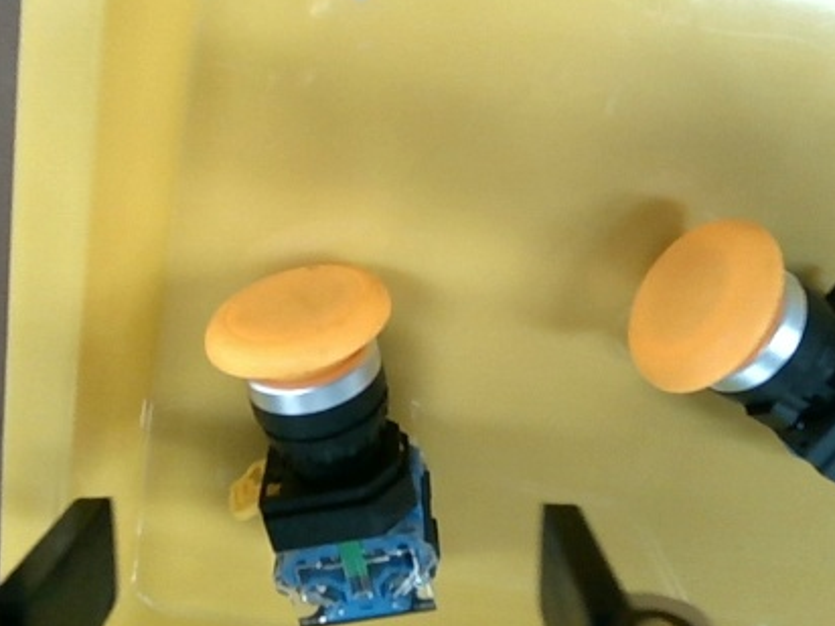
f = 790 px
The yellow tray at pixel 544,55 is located 108mm from the end effector's fingertips.
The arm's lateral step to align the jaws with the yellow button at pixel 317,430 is 3mm to the left.
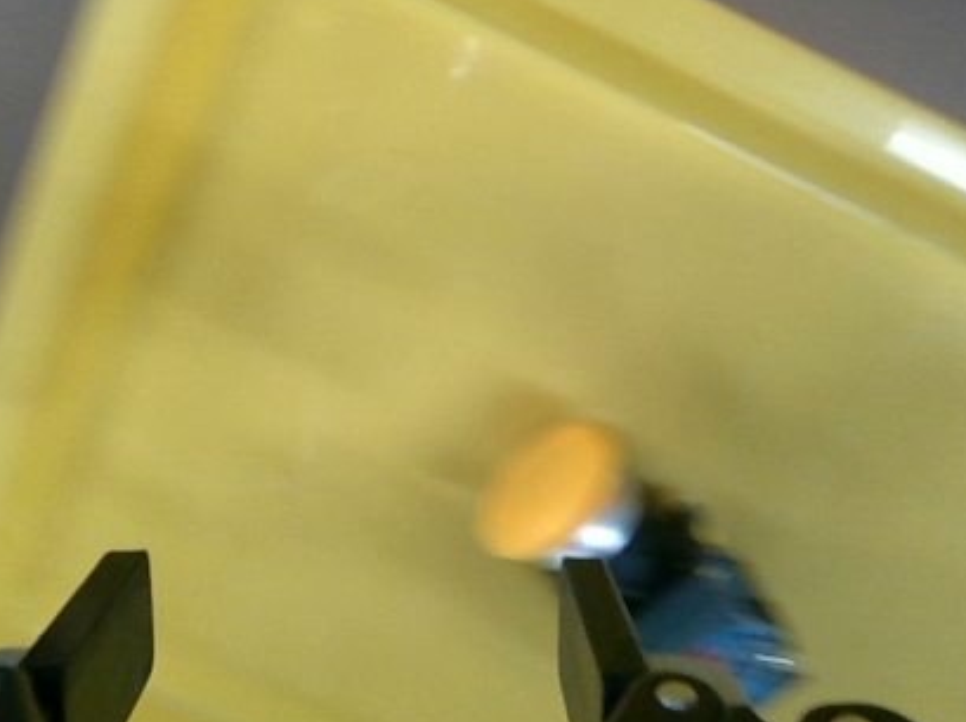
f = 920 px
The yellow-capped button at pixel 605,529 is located 72mm from the end effector's fingertips.
